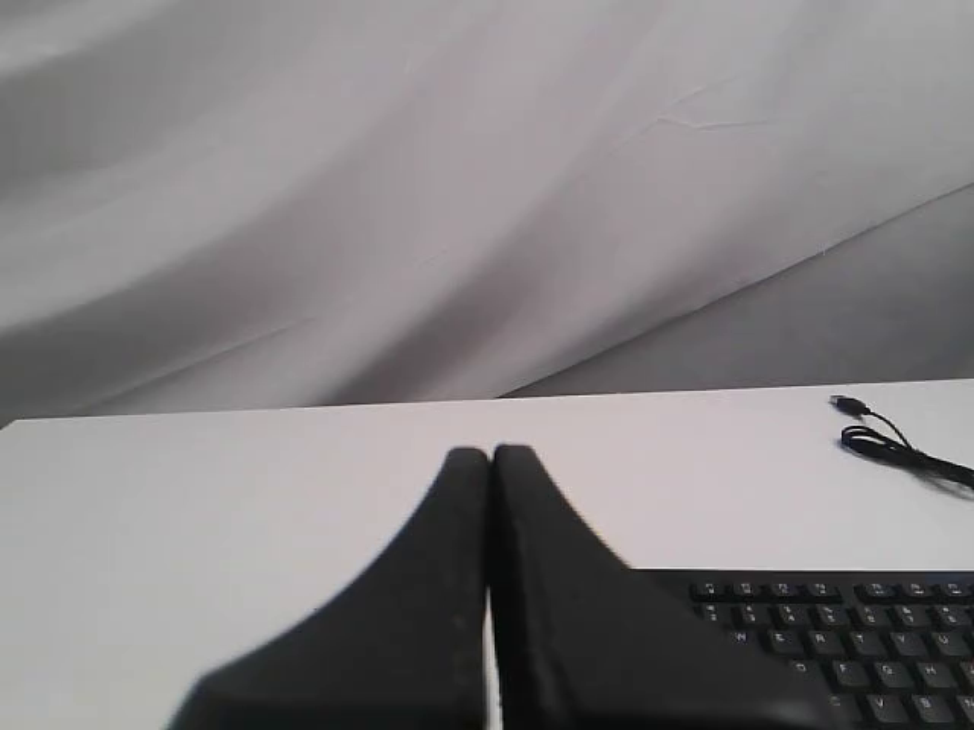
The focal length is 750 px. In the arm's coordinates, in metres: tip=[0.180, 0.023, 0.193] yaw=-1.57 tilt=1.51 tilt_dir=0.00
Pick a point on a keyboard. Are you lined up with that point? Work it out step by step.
Keyboard: at (884, 639)
Going straight down, the gripper lands: below the picture
Error right in the picture ≈ 0.141 m
Error up in the picture ≈ 0.117 m
Picture right, in the arm's axes = (cos(yaw), sin(yaw)) = (cos(-1.57), sin(-1.57)) = (0.001, -1.000)
Picture up, in the arm's axes = (-sin(yaw), cos(yaw)) = (1.000, 0.001)
Move = error right × picture right + error up × picture up = 0.141 × (0.001, -1.000) + 0.117 × (1.000, 0.001) = (0.117, -0.141) m
Target = tip + move = (0.180, 0.023) + (0.117, -0.141) = (0.297, -0.118) m
Length of the move = √(0.117² + (-0.141)²) = 0.183 m
Lined up (within 0.02 m)? 0.183 ≥ 0.02, so no
